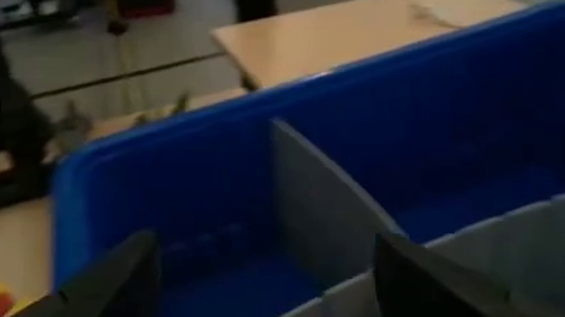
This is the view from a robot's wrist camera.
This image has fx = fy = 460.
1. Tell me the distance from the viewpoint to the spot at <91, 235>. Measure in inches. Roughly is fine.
13 inches
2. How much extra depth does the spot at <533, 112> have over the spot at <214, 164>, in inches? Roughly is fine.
5 inches
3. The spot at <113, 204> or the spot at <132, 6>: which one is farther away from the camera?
The spot at <132, 6>
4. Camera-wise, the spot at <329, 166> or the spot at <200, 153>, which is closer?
The spot at <329, 166>
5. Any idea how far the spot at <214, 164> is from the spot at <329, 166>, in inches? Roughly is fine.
5 inches
